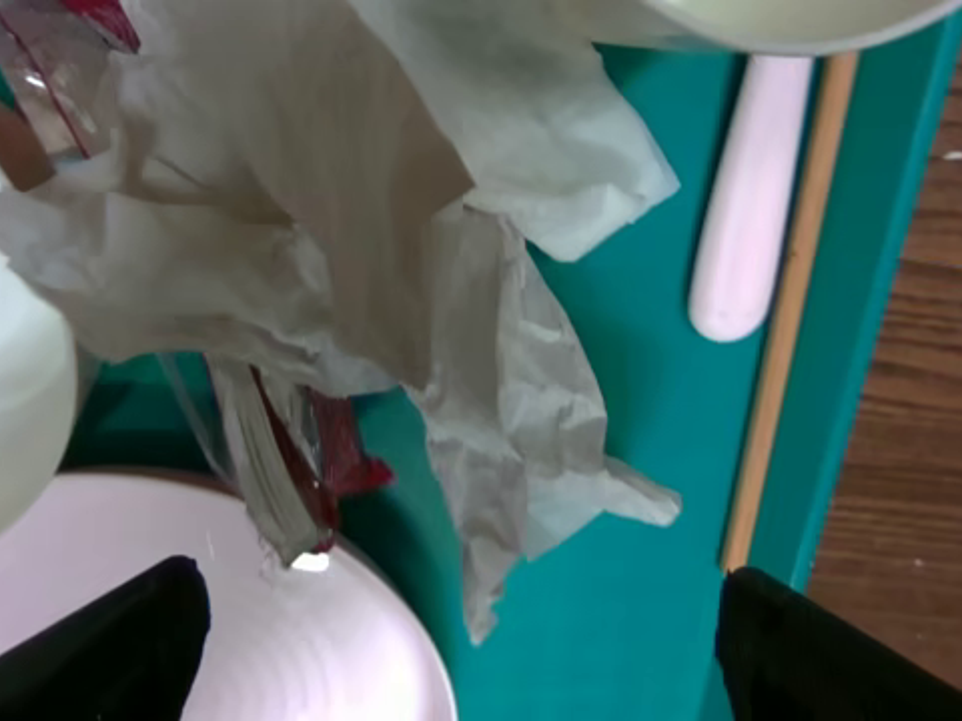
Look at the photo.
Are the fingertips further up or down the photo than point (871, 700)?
up

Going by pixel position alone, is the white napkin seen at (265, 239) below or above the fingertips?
above

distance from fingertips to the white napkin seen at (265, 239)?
about 0.064 metres

